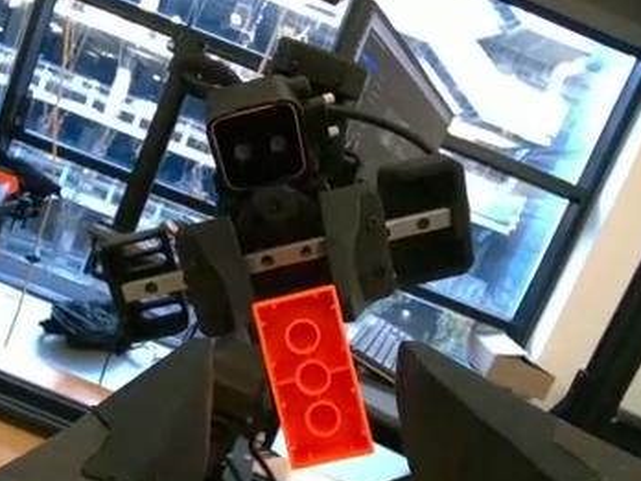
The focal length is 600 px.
what is distance of the block to the camera
Use meters. Digits only.
0.246
Planning a pinch grasp on the block: how wide is it, in meters? Digits only.
0.035
Figure out the length of the block. Use meters. Digits only.
0.071
